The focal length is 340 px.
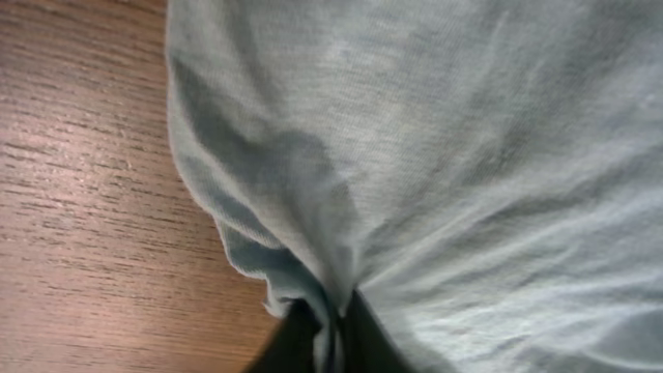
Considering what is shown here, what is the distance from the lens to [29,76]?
0.06 metres

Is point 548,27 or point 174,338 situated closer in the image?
point 548,27

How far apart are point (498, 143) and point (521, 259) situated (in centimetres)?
3.6

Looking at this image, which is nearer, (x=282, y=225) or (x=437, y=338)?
(x=282, y=225)

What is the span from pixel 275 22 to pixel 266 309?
78 mm

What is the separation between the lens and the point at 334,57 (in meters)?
0.06

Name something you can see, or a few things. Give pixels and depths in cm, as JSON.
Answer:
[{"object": "cloth", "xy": [414, 155], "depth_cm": 7.5}]

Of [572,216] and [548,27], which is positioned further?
[572,216]

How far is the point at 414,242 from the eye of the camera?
0.09m

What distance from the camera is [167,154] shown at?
7.3cm

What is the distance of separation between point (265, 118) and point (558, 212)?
0.07 metres

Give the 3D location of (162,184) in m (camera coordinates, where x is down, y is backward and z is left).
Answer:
(0.000, -0.077, 0.039)

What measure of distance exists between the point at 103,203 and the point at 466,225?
0.09m

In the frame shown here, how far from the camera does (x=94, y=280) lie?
3.65 inches

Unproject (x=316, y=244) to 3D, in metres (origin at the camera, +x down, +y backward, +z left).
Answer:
(0.015, -0.087, 0.004)

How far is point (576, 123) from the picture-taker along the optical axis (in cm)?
7.2

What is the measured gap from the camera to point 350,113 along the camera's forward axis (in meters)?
0.07

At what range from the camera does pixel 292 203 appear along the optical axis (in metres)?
0.08
